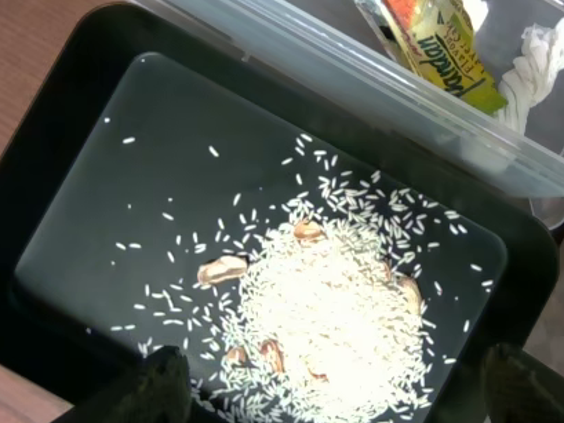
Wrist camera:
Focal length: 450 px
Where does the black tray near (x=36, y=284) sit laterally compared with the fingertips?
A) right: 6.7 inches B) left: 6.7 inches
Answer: B
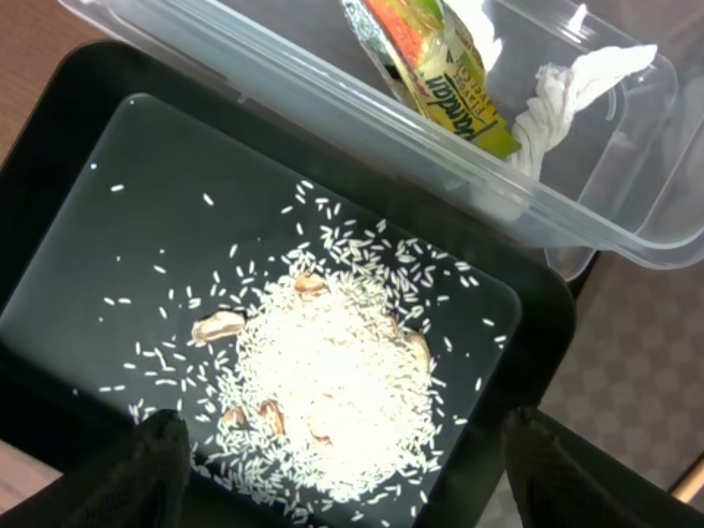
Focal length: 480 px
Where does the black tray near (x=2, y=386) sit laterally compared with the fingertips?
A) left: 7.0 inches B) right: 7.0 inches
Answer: A
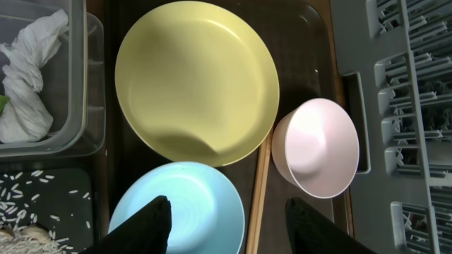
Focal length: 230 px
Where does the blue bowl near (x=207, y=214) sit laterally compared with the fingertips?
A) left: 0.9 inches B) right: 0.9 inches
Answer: A
